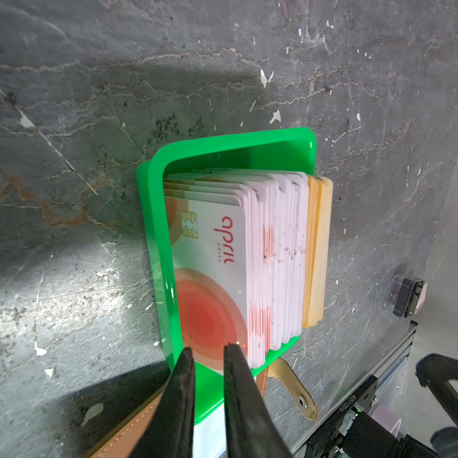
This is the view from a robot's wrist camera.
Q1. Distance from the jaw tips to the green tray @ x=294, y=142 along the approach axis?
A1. 7.4cm

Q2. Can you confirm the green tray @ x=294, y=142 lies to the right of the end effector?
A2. Yep

